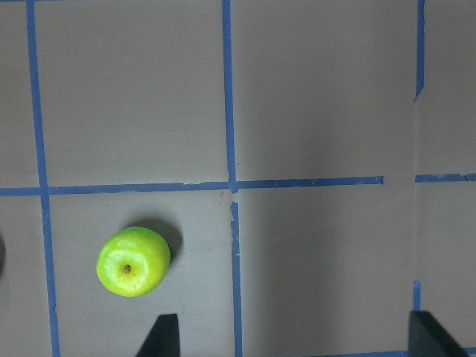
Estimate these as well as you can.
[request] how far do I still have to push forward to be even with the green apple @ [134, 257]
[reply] around 0.258 metres
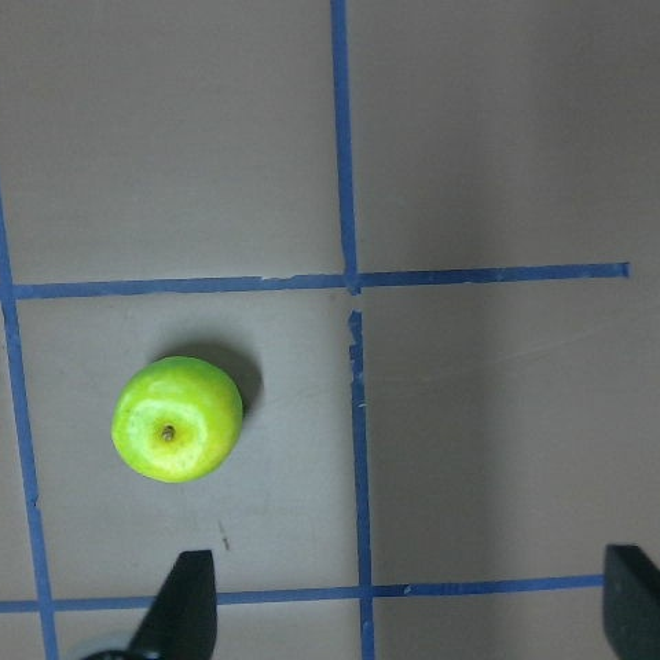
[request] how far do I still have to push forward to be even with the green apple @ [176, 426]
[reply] around 0.230 metres
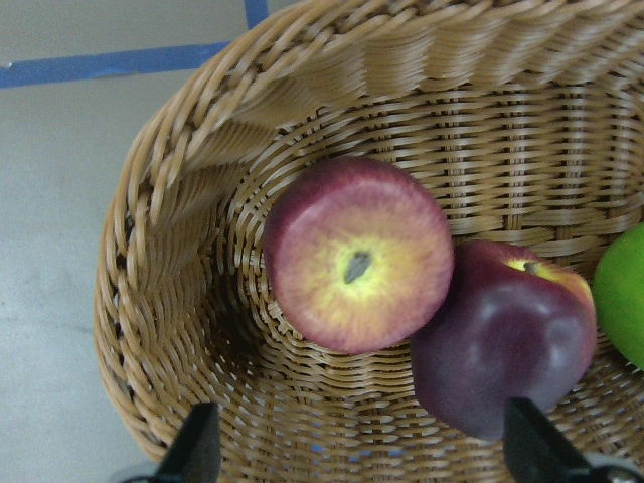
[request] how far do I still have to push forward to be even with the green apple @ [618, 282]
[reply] around 0.071 metres
